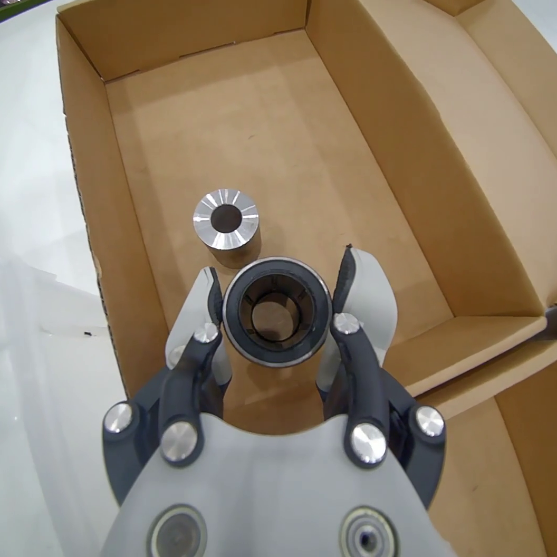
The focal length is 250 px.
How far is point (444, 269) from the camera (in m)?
0.179
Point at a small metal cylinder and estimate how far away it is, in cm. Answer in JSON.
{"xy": [227, 215], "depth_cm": 14.5}
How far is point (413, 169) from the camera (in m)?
0.177
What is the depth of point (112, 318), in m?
0.119
